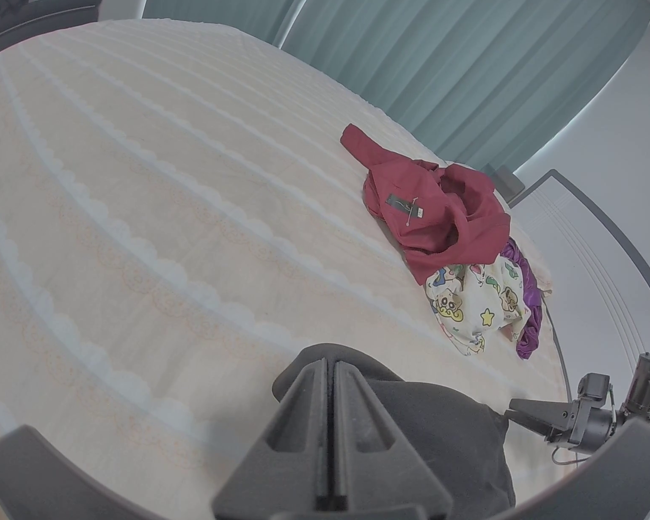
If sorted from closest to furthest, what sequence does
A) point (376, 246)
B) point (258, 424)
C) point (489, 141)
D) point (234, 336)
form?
1. point (258, 424)
2. point (234, 336)
3. point (376, 246)
4. point (489, 141)

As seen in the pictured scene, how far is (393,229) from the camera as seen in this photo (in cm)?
27.0

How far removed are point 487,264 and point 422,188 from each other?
0.480 ft

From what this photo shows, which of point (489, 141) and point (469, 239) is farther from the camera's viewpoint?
point (489, 141)

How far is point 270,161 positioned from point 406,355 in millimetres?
267

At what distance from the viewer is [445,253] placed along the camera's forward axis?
0.23 metres

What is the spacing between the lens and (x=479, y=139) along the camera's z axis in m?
1.14

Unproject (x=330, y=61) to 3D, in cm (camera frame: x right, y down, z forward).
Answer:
(3.0, -123.0, 106.1)

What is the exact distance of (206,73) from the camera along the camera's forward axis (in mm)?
320

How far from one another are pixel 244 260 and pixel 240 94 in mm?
352

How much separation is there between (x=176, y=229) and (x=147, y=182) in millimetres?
60

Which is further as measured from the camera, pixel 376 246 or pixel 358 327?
pixel 376 246

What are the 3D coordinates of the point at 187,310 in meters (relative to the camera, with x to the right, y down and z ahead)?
(-0.090, 0.034, 0.129)

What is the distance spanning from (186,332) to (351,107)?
2.684ft

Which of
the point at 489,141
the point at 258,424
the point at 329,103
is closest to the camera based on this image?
the point at 258,424

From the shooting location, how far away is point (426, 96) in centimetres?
105.5

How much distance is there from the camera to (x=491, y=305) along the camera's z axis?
0.738 ft

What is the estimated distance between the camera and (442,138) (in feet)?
3.98

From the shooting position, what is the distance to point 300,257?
7.82 inches

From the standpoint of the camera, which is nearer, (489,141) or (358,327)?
(358,327)

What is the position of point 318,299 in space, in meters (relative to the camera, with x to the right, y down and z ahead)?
(-0.006, 0.033, 0.185)

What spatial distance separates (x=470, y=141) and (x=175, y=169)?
164.4cm

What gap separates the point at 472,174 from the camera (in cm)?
32.2
